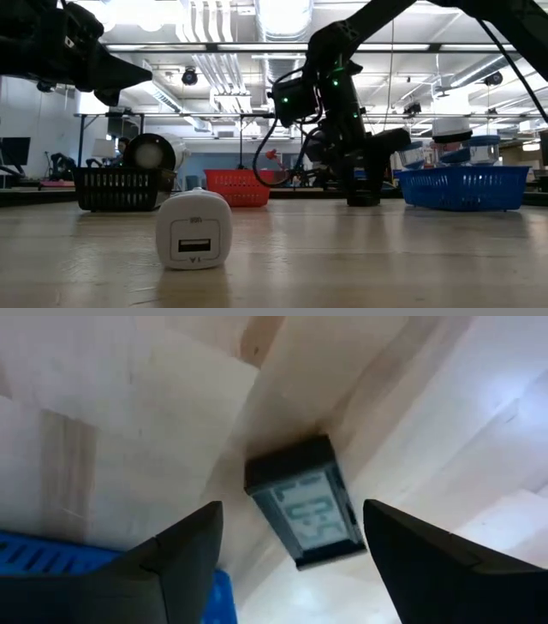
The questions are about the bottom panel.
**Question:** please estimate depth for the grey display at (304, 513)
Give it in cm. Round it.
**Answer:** 12 cm.

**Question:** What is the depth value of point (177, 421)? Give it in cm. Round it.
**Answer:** 10 cm.

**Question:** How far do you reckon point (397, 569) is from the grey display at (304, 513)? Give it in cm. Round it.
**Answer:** 4 cm.

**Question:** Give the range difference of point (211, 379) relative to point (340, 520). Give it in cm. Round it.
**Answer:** -3 cm.

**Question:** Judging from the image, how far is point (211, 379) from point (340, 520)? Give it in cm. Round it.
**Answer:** 8 cm.

